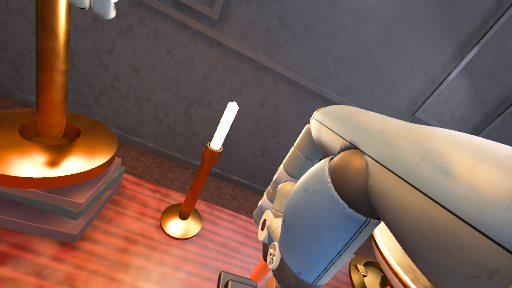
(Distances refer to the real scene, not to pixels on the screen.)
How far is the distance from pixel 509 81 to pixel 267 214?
272.3cm

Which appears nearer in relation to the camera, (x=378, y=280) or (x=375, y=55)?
(x=378, y=280)

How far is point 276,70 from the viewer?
166.3 centimetres

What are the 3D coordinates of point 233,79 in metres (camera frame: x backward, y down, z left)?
(-1.781, -0.556, 0.194)

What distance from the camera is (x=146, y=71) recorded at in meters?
1.758

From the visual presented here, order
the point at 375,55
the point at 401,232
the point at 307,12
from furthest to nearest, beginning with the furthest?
the point at 375,55 → the point at 307,12 → the point at 401,232

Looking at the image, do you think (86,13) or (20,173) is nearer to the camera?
(20,173)

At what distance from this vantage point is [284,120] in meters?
1.953

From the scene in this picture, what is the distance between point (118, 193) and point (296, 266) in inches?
29.70

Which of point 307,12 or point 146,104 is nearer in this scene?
point 307,12

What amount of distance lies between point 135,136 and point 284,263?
227.6cm

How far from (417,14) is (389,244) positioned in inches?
66.99

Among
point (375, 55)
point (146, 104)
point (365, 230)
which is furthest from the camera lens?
point (146, 104)

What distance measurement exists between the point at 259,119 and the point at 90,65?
1.506 m

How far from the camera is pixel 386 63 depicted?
1.705m

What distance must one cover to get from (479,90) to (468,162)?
259.8cm

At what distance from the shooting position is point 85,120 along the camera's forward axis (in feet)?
1.967

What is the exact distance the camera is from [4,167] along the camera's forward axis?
40.9cm

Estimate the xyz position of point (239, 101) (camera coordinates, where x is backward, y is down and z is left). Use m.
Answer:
(-1.871, -0.385, 0.149)

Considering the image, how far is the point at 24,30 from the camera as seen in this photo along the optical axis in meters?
1.624

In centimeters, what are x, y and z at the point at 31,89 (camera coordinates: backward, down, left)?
(-184.3, -48.6, 200.2)

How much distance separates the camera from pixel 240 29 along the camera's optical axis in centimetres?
160.2

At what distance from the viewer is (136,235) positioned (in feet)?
2.006
